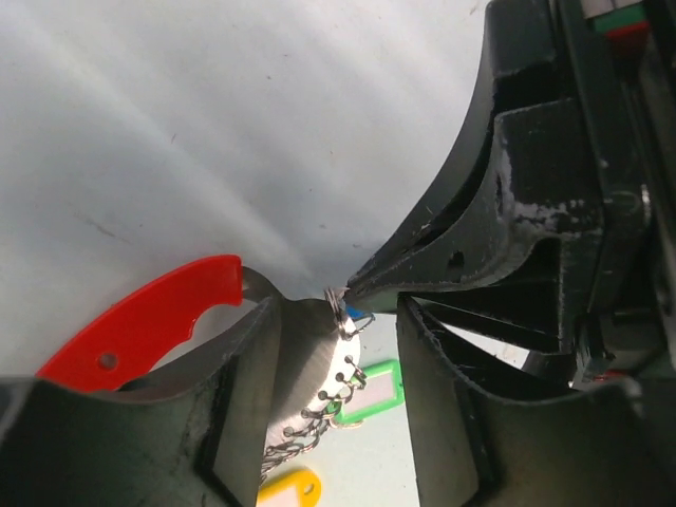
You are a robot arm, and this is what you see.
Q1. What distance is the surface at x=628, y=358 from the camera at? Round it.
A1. 4 inches

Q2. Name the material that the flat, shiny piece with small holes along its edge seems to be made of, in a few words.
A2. Shiny metal

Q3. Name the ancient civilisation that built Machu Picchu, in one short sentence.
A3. The Inca built Machu Picchu.

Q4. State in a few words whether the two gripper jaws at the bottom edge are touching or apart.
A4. Apart, with a gap

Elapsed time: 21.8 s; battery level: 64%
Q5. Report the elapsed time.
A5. The elapsed time is 21.8 s.

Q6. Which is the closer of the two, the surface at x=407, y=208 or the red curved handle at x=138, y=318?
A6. The red curved handle at x=138, y=318

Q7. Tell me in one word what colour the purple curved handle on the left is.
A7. Red

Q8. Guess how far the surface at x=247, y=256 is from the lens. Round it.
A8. 7 inches

